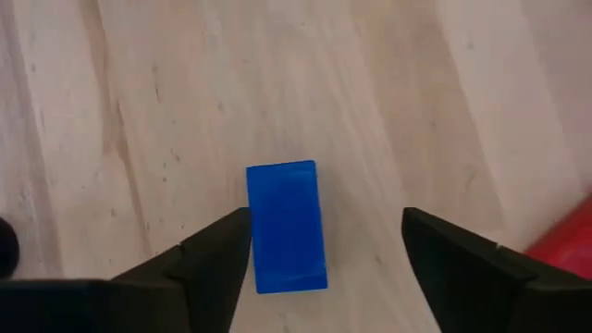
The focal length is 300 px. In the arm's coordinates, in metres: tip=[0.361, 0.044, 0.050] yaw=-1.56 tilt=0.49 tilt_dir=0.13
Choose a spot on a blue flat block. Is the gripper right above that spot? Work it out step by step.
Blue flat block: at (288, 227)
Spot straight below the gripper: (323, 216)
Offset right in the image ≈ -0.016 m
Offset up in the image ≈ -0.005 m
Image right, in the arm's axes = (cos(yaw), sin(yaw)) = (cos(-1.56), sin(-1.56)) = (0.011, -1.000)
Image up, in the arm's axes = (-sin(yaw), cos(yaw)) = (1.000, 0.011)
Move = offset right × image right + offset up × image up = -0.016 × (0.011, -1.000) + (-0.005) × (1.000, 0.011) = (-0.005, 0.016) m
Target = tip + move = (0.361, 0.044) + (-0.005, 0.016) = (0.356, 0.060) m
Length of the move = √((-0.005)² + 0.016²) = 0.017 m
Lined up (within 0.02 m)? 0.017 < 0.02, so yes
